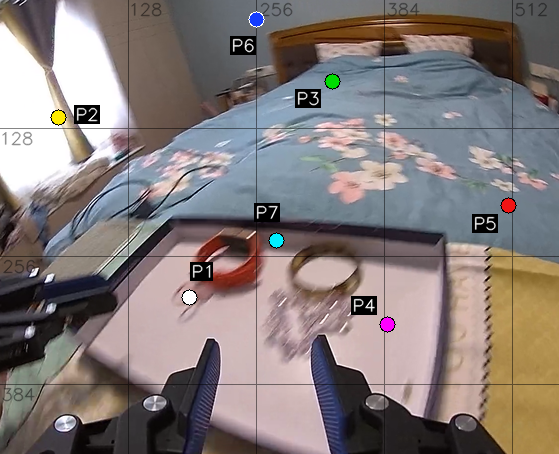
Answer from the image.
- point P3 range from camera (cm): 152.8
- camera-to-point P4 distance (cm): 19.9
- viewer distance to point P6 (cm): 206.7
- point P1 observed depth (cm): 26.9
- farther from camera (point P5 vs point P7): point P5
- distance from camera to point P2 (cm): 191.4
